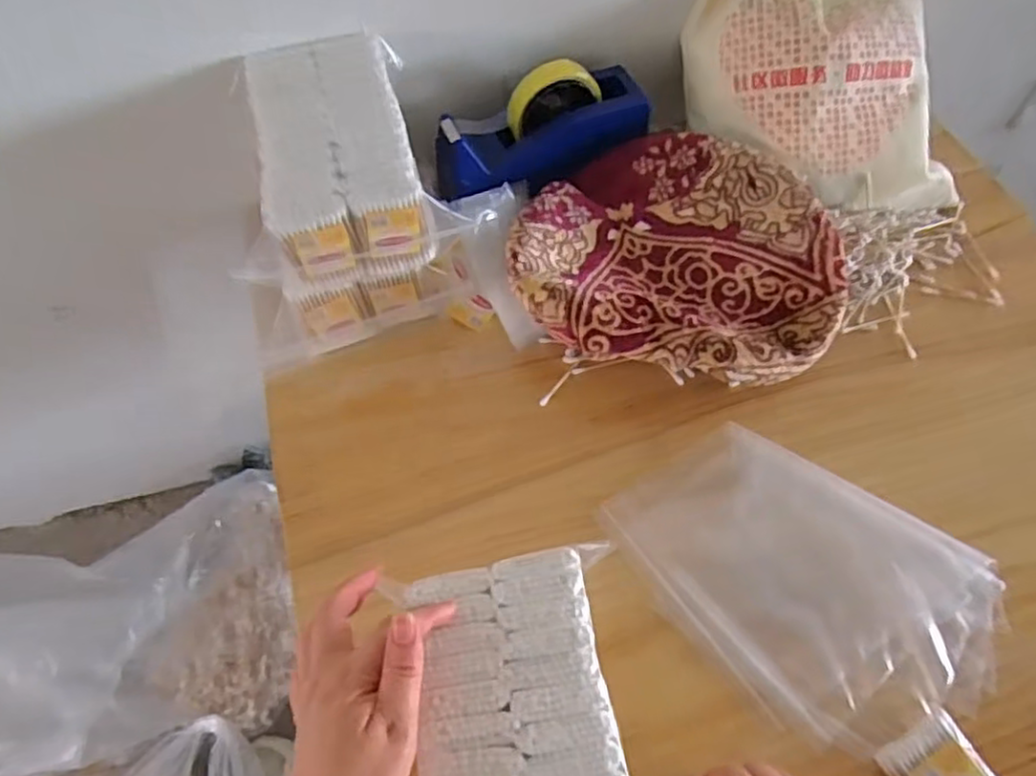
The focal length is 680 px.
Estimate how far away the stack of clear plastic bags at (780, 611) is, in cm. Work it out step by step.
Opposite edges: (613, 498), (985, 695)
Actual span ≈ 30.6 cm
Span in the image = sqrt((985 - 613)^2 + (695 - 498)^2) = 421 px
Depth = focal length * actual span / span in the image = 680 * 30.6 / 421 = 49.4 cm
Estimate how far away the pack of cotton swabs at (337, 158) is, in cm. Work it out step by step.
Opposite edges: (311, 42), (353, 272)
Actual span ≈ 19.8 cm
Span in the image = sqrt((353 - 311)^2 + (272 - 42)^2) = 234 px
Depth = focal length * actual span / span in the image = 680 * 19.8 / 234 = 57.5 cm
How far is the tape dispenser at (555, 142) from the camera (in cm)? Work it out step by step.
Opposite edges: (436, 170), (651, 106)
Actual span ≈ 21.2 cm
Span in the image = sqrt((651 - 436)^2 + (170 - 106)^2) = 224 px
Depth = focal length * actual span / span in the image = 680 * 21.2 / 224 = 64.4 cm
